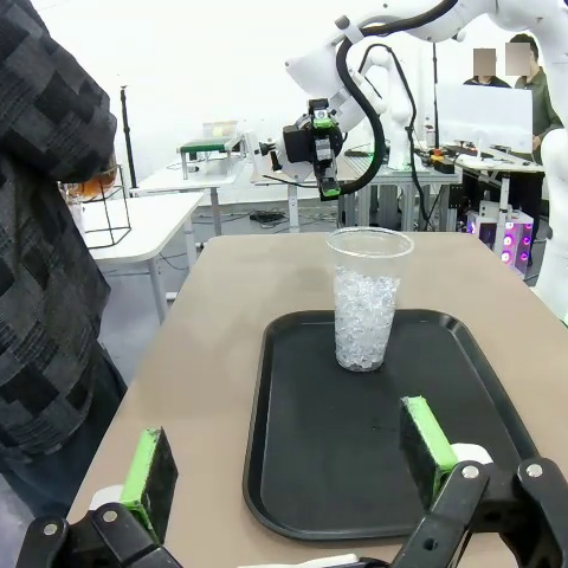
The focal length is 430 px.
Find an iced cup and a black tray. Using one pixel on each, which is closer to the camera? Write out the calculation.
Iced cup: pixel (372, 257), depth ≈ 39.3 cm
Black tray: pixel (328, 478), depth ≈ 34.3 cm
Compare the depths: 34.3 < 39.3
Answer: black tray
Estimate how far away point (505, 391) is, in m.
0.399
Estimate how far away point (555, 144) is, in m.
0.656
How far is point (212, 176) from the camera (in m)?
2.343
